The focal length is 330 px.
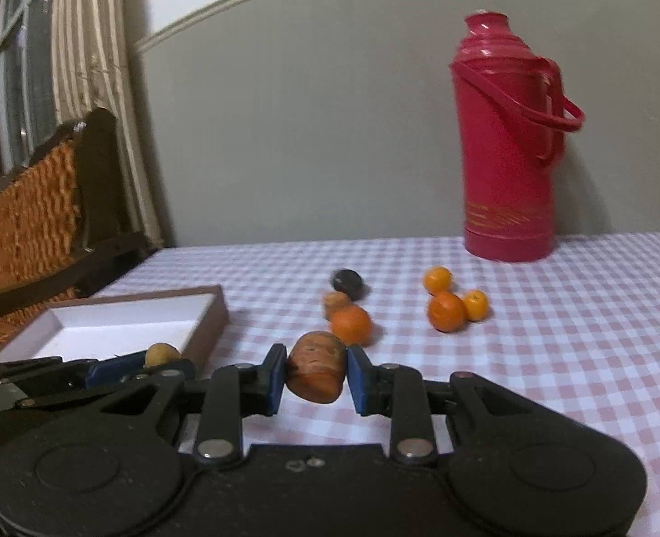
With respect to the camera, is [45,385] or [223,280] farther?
[223,280]

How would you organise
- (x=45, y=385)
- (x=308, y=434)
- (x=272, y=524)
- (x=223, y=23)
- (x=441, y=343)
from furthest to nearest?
(x=223, y=23) > (x=441, y=343) > (x=308, y=434) > (x=45, y=385) > (x=272, y=524)

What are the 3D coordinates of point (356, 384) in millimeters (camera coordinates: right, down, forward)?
(9, 39, 109)

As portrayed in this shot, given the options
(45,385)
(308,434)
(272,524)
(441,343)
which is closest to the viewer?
(272,524)

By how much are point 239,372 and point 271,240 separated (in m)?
0.622

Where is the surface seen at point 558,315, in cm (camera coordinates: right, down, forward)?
(23.9, 4.9, 29.3)

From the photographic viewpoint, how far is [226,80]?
0.597 m

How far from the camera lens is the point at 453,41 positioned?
17.68 inches

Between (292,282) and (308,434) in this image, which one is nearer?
(308,434)

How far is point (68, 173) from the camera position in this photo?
60.0cm

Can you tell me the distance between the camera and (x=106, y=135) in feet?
2.095

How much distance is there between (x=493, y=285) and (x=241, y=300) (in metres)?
0.322

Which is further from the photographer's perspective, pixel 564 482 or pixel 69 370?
pixel 69 370

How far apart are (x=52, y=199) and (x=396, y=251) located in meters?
0.821

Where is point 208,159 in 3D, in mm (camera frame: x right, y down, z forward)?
(-263, -238, 678)

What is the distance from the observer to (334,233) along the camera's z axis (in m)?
0.652

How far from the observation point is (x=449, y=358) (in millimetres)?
274

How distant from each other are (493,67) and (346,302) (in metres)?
0.349

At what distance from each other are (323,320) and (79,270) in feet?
1.734

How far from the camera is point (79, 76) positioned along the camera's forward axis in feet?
1.992

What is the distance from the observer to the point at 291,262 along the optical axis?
54.5 cm

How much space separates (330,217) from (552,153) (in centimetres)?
41.3

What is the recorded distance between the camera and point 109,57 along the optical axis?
0.592m
